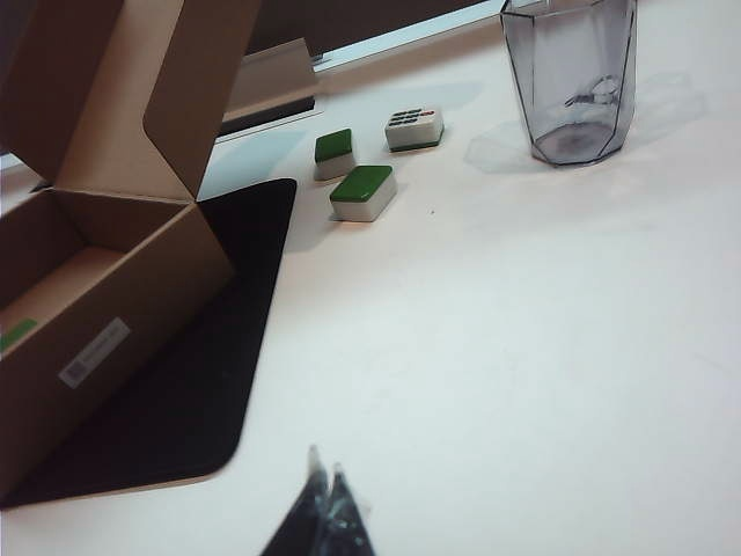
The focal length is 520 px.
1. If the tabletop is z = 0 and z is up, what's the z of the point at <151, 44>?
About 13 cm.
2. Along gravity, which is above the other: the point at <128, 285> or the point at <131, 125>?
The point at <131, 125>.
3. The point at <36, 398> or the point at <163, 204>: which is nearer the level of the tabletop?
The point at <36, 398>.
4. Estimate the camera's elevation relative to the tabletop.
About 20 cm.
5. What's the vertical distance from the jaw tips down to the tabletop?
About 11 cm.
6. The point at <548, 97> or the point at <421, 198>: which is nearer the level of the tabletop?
The point at <421, 198>.
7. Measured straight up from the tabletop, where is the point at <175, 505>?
About 0 cm.
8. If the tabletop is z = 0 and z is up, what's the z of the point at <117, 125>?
About 9 cm.
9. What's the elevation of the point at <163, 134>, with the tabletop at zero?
About 11 cm.
